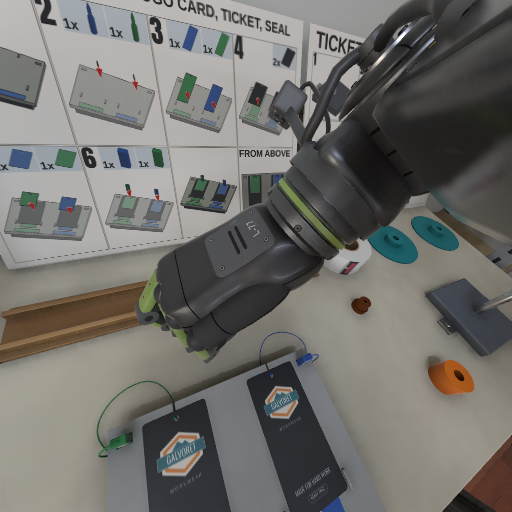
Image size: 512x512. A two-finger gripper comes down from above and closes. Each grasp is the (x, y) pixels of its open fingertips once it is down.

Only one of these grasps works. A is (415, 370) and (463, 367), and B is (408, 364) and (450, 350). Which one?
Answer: A

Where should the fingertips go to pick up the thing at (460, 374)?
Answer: [[431, 355], [461, 405]]

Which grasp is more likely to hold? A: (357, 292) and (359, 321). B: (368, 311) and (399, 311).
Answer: A

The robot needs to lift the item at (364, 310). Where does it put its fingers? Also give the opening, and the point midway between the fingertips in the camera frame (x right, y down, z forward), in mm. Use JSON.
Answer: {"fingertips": [[348, 295], [370, 318]], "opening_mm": 45, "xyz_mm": [162, 80, 336]}

